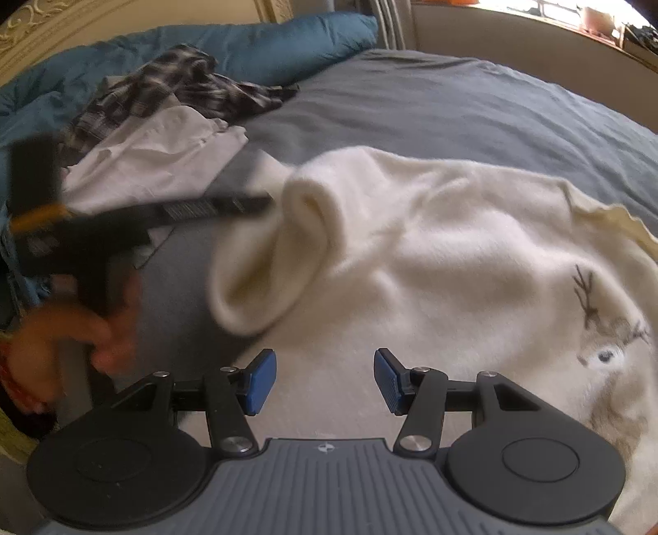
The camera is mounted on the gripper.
farthest of the surface at (496, 54) and the surface at (413, 342): The surface at (496, 54)
greater camera distance (the surface at (311, 245), the surface at (134, 501)): The surface at (311, 245)
relative depth the surface at (530, 63) wrt the surface at (294, 113): 328 millimetres
the surface at (353, 238) camera range: 232 millimetres
the surface at (530, 63) → the surface at (311, 245) length: 1429 millimetres
